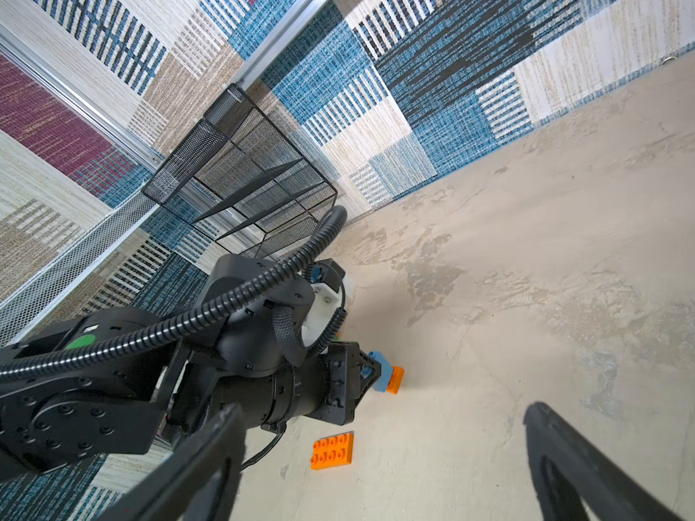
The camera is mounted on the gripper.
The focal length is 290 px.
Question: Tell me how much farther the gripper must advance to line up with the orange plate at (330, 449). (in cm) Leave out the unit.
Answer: 18.2

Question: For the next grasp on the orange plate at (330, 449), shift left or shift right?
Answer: left

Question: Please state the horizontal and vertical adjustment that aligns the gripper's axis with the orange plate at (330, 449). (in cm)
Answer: 7.5 left / 30.1 down

